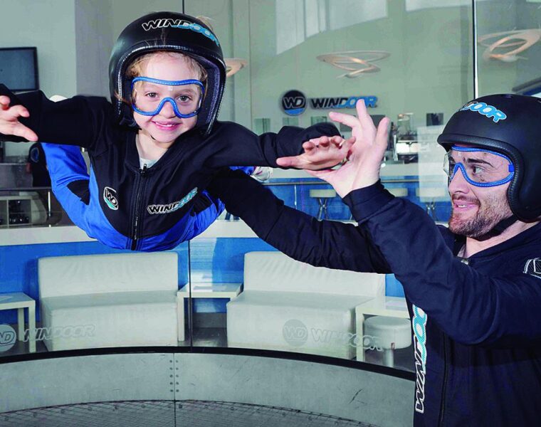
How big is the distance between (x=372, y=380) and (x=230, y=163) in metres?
2.71

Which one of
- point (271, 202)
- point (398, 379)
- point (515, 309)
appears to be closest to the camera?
point (515, 309)

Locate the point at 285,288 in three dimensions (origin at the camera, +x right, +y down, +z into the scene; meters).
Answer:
(0.11, 0.54, 4.60)

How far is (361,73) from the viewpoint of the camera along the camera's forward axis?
4.82 metres

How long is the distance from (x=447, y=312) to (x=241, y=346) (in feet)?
11.5

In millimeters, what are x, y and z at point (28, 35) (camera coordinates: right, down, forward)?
(-1856, -1365, 4875)

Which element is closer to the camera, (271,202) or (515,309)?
(515,309)

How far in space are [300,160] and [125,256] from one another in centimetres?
348

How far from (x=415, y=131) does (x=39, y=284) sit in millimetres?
2985

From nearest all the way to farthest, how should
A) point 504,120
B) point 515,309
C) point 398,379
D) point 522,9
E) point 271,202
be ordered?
point 515,309
point 504,120
point 271,202
point 398,379
point 522,9

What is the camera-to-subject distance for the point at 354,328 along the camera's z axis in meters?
4.30

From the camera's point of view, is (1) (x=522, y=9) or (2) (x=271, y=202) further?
(1) (x=522, y=9)

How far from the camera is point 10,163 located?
4777mm

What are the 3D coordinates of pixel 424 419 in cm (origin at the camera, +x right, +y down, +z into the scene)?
(41, 54, 168)

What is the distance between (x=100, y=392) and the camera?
4.49 m

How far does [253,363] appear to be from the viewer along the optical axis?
14.4ft

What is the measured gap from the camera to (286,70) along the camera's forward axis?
496cm

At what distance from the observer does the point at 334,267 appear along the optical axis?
74.5 inches

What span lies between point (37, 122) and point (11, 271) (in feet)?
11.0

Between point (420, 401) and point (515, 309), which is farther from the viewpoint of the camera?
point (420, 401)

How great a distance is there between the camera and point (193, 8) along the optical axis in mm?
4824

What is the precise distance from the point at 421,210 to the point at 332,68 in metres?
3.94

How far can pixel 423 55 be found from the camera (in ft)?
15.8
